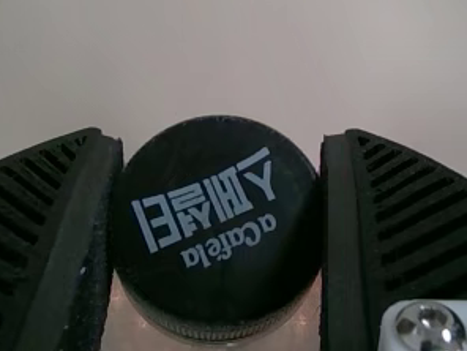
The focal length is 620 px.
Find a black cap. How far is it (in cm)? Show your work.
Pixel: (218, 200)
Edges: (216, 117), (216, 339)
Span in the image = 339 − 117 = 222 px
True span ≈ 4.0 cm
Distance from the camera = focal length × true span / span in the image = 620 × 4.0 / 222 = 11.2 cm
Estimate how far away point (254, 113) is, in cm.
32.4
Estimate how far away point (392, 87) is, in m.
0.337
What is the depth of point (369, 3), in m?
0.365
